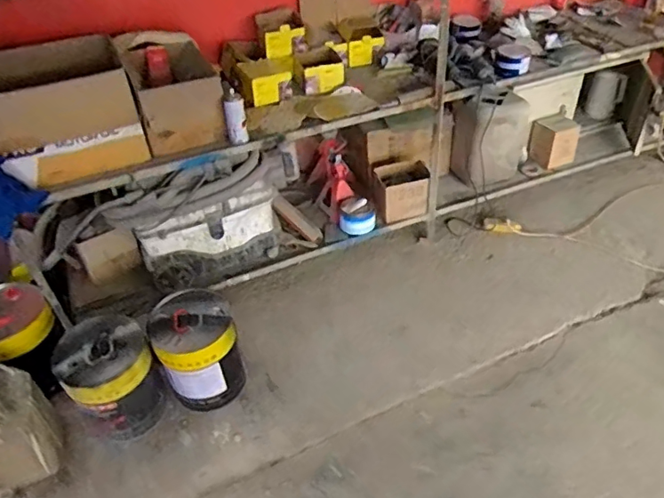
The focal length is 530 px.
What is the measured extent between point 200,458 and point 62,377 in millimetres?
484

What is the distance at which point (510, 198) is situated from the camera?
253.7 cm

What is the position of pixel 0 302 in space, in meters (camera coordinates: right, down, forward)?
(-1.032, 0.167, 1.651)

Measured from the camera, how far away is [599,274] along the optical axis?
2.19 meters

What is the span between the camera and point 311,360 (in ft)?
6.25

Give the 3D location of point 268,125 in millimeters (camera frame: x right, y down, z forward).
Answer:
(-236, -454, 1950)

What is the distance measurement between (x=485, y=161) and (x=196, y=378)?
1.51m

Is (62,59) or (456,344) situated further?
(456,344)

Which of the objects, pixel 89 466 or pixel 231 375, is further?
pixel 231 375

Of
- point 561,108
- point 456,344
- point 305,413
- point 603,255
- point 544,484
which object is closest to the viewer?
point 544,484

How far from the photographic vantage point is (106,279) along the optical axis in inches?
73.60

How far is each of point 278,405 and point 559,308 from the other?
1.19 m

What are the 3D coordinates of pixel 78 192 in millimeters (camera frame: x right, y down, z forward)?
(-747, -166, 1562)

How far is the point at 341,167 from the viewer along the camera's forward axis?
233.6 cm

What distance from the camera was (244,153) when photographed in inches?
70.00

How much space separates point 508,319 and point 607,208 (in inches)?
36.32

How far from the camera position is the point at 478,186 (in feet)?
7.86

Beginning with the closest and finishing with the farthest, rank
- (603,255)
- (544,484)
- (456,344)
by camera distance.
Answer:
(544,484) → (456,344) → (603,255)

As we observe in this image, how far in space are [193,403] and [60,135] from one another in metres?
0.92

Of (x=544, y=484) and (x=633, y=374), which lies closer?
(x=544, y=484)

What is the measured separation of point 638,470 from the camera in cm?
158.2

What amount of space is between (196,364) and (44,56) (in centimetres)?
104.4

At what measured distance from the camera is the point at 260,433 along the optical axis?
1.71m
